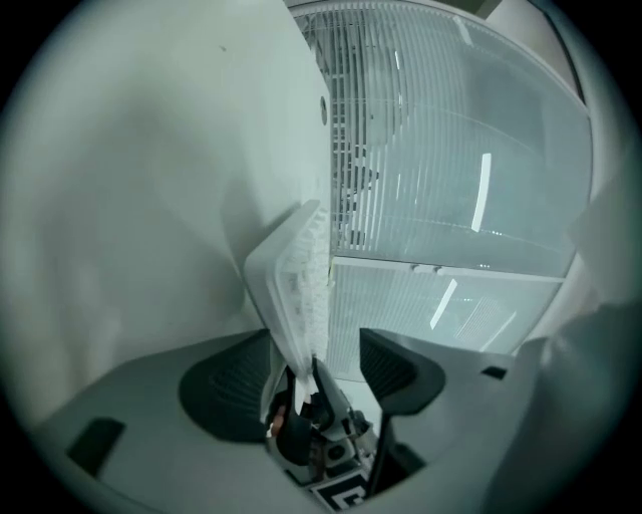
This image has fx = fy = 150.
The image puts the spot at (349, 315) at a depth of 27.0 in.
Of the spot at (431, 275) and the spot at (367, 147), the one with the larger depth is the spot at (431, 275).
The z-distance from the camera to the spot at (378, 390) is 2.6 in.
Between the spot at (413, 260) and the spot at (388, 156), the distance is 14.3 in.
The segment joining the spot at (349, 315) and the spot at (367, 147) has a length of 26.7 in.
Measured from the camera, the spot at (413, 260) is 19.9 in away.
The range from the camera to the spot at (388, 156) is 14.8 in.
